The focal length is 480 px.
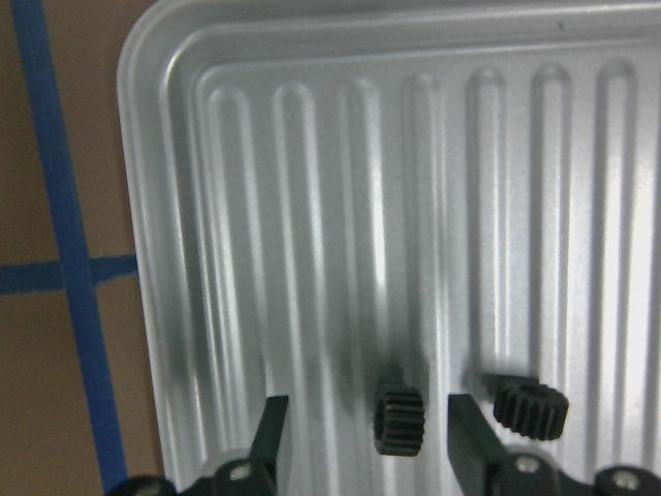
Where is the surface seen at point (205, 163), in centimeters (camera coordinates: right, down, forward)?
(-4.1, -2.7, 15.3)

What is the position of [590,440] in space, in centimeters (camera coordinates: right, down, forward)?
(9.0, 6.7, 16.7)

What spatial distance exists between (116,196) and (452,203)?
0.358 ft

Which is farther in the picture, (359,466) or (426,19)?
(359,466)

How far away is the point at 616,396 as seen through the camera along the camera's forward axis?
0.164 metres

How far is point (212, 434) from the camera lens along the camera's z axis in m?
0.166

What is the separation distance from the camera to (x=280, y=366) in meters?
0.163

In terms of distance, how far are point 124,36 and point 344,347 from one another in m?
0.121

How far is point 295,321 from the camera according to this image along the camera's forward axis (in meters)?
0.161

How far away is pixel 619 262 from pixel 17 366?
20.6 centimetres

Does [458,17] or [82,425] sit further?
[82,425]

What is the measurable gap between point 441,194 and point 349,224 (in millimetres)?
31

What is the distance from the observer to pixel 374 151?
0.498ft

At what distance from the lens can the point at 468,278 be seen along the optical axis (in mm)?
158

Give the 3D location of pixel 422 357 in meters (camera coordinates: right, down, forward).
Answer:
(0.031, 0.037, 0.163)

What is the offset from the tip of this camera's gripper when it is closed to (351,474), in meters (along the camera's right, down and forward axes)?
(-0.005, 0.023, 0.010)

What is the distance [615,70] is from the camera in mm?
147

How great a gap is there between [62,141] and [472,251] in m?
0.137

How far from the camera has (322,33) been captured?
0.146 metres

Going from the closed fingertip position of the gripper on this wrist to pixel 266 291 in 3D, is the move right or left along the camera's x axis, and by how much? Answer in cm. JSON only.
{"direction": "left", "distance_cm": 3.4}

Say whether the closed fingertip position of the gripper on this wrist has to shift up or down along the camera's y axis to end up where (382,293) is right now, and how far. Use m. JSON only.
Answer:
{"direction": "up", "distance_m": 0.042}

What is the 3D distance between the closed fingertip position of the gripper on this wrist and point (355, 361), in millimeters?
20

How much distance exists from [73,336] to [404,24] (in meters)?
0.148

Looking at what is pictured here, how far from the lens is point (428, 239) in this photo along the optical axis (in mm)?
156
